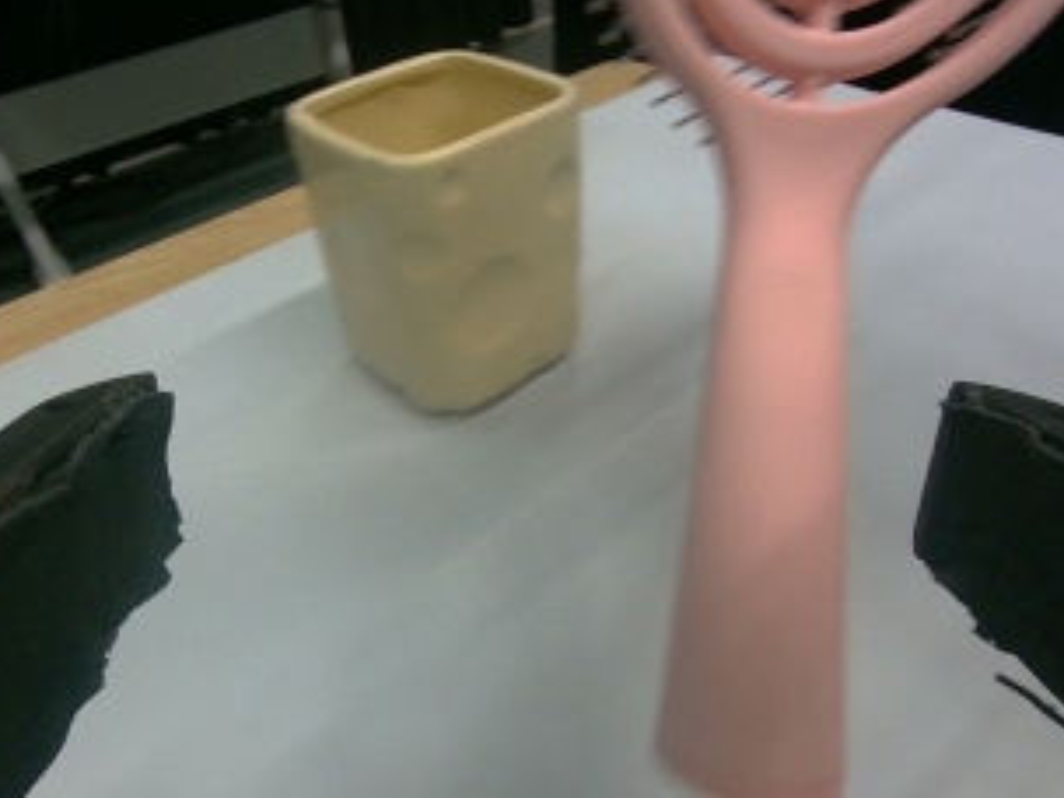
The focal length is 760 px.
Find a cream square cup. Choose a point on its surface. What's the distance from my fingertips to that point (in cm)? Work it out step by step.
Where the fingertips would meet: at (537, 429), depth ≈ 11.4 cm
Cream square cup: at (460, 222), depth ≈ 24.4 cm
Ahead = object depth - fingertip depth = 24.4 - 11.4 = 13.0 cm
Right of the fingertips ≈ -1.4 cm
Down from the fingertips ≈ -5.8 cm
Total distance = √(ahead² + right² + down²) = √(13.0² + (-1.4)² + (-5.8)²) = 14.3 cm
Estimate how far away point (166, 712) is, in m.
0.220
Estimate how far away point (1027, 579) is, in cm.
7.6
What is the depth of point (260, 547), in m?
0.262
